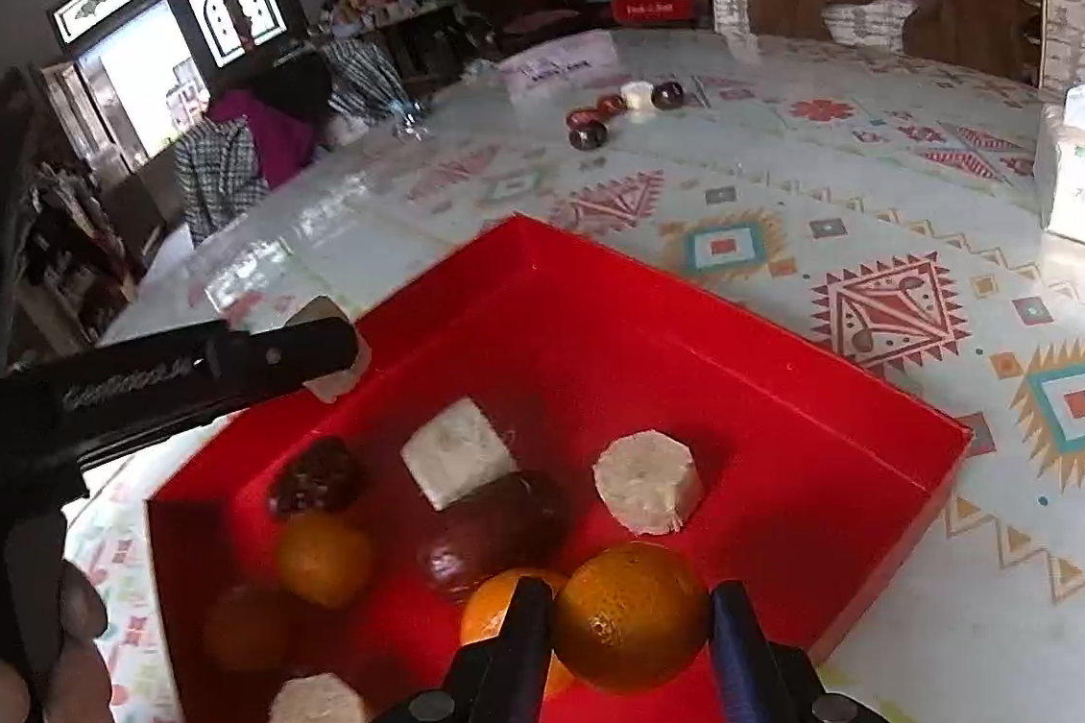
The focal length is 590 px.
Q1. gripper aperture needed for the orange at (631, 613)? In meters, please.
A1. about 0.033 m

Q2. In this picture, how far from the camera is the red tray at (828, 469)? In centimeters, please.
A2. about 18.5 cm

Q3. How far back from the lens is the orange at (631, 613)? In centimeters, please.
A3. about 11.1 cm

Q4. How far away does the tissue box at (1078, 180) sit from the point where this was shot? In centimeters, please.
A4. about 20.7 cm

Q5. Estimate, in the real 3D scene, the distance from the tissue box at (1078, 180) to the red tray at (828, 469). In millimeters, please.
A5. about 214 mm

